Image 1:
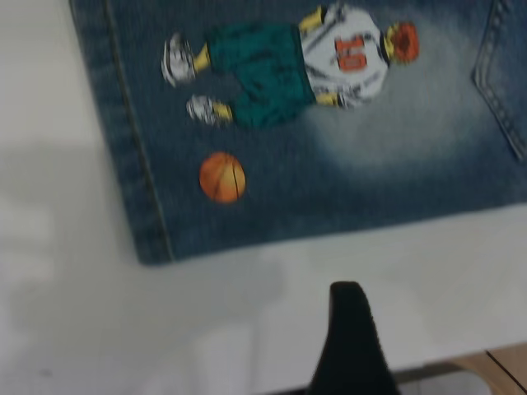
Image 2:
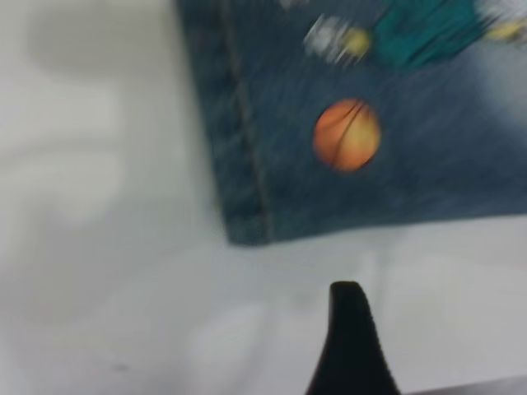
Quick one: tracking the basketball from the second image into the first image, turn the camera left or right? left
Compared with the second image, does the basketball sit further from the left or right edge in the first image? right
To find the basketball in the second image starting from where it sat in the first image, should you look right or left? right
